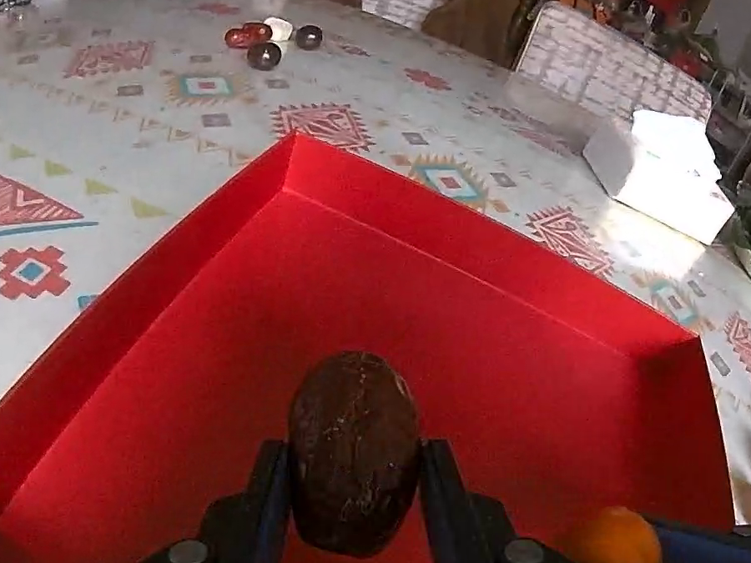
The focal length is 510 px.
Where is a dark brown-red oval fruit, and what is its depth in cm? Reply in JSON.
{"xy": [352, 412], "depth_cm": 11.1}
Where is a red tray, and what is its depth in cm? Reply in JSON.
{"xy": [570, 400], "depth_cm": 21.1}
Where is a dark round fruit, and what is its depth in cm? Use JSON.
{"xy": [264, 54], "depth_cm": 35.9}
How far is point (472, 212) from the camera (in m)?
0.227
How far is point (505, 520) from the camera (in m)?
0.090
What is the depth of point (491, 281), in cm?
24.6
